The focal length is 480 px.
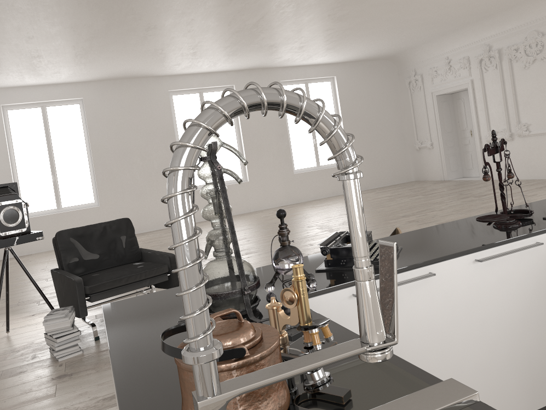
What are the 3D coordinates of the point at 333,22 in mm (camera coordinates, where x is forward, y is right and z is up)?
(9208, 1189, 3564)

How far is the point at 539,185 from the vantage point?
9.95 metres

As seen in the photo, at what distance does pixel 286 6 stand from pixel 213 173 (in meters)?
6.92

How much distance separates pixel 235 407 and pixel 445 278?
59.9 inches

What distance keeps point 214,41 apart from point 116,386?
897 centimetres

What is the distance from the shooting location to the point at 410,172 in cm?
1500

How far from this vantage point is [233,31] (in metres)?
8.83

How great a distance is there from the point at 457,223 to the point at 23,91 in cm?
1103

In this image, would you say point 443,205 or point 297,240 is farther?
point 443,205

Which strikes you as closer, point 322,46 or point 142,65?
point 142,65

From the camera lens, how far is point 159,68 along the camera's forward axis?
1115 cm

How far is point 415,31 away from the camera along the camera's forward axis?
36.5ft

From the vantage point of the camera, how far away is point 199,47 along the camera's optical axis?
31.7 ft

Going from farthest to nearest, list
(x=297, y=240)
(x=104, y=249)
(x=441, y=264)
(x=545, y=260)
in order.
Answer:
(x=297, y=240) → (x=104, y=249) → (x=545, y=260) → (x=441, y=264)

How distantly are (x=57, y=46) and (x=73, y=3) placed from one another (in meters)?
2.13

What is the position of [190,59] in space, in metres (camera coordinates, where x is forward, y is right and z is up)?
(10.65, -1.84, 3.26)

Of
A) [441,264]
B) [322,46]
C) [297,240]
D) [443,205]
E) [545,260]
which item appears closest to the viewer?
[441,264]

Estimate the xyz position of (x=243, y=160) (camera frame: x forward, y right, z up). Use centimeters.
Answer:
(170, -10, 16)

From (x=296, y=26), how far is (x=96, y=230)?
588 cm

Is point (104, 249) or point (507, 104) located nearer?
point (104, 249)

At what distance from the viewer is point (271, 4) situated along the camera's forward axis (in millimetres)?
7538

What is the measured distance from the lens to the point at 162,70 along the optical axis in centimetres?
1143

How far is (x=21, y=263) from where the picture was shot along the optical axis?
4715 millimetres
